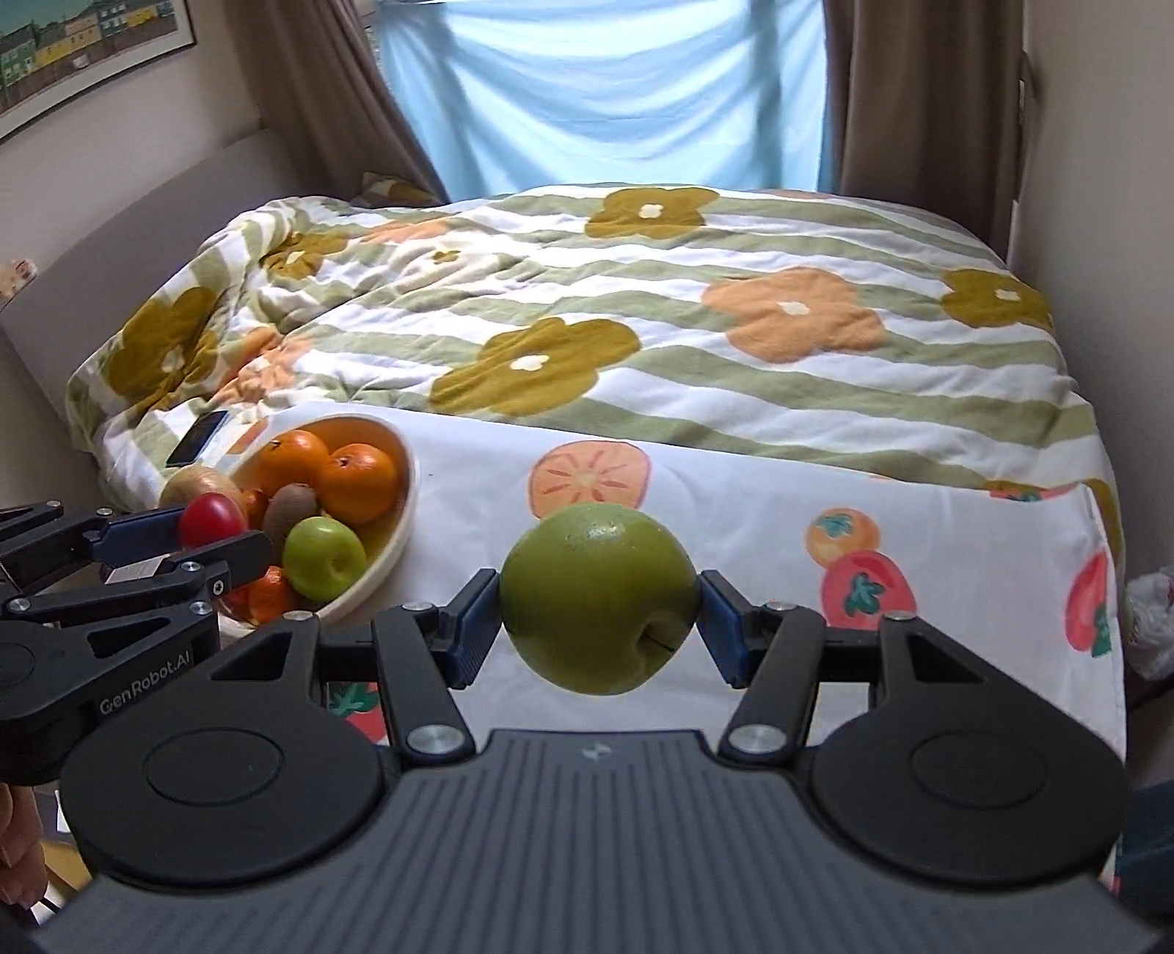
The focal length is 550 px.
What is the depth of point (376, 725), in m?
0.249
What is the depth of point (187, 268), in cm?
83.6
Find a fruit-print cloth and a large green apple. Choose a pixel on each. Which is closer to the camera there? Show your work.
Fruit-print cloth: pixel (734, 500), depth ≈ 33.9 cm
Large green apple: pixel (599, 599), depth ≈ 11.7 cm
Depths: 11.7 < 33.9
Answer: large green apple
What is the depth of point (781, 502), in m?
0.332
